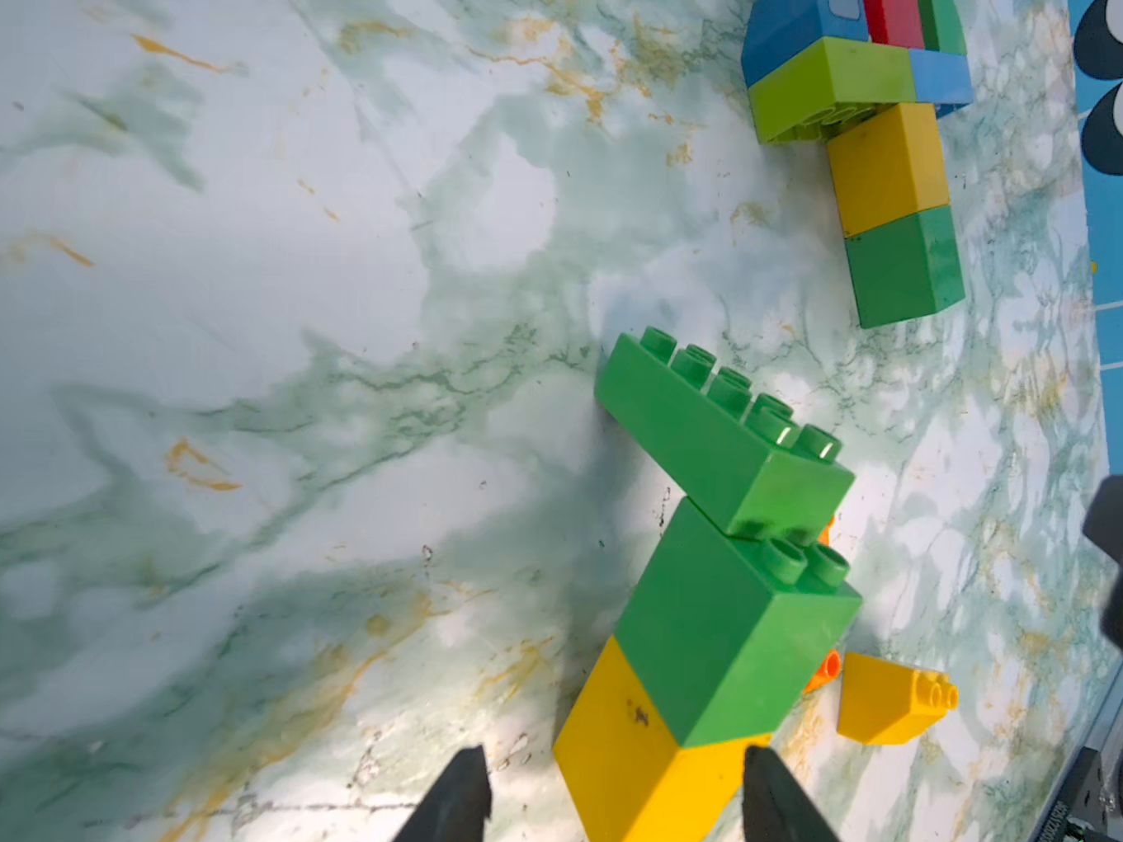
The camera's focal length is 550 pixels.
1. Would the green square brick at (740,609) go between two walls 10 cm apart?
Yep.
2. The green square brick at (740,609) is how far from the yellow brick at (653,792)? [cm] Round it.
4 cm.
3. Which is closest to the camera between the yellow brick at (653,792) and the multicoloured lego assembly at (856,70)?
The yellow brick.
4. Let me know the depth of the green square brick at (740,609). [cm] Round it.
11 cm.
